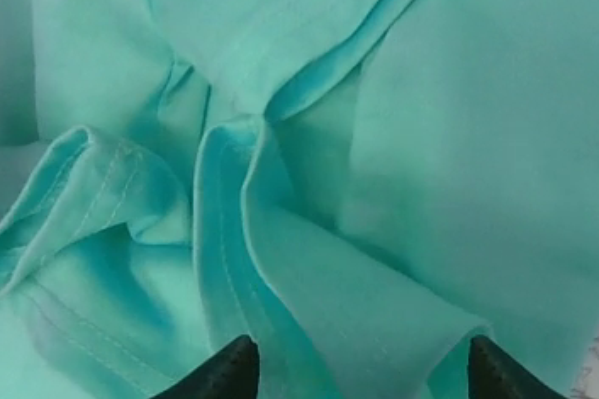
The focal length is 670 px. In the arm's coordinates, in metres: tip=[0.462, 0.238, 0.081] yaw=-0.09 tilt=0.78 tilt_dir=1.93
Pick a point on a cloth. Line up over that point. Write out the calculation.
Cloth: at (326, 90)
Spot straight below the gripper: (372, 342)
Offset right in the image ≈ -0.032 m
Offset up in the image ≈ 0.060 m
Image right, in the arm's axes = (cos(yaw), sin(yaw)) = (cos(-0.09), sin(-0.09)) = (0.996, -0.090)
Image up, in the arm's axes = (-sin(yaw), cos(yaw)) = (0.090, 0.996)
Move = offset right · image right + offset up · image up = -0.032 · (0.996, -0.090) + 0.060 · (0.090, 0.996) = (-0.026, 0.063) m
Goal = tip + move = (0.462, 0.238) + (-0.026, 0.063) = (0.436, 0.301) m
Distance to move = √((-0.026)² + 0.063²) = 0.068 m
Lined up to begin with (within 0.02 m)? 0.068 ≥ 0.02, so no
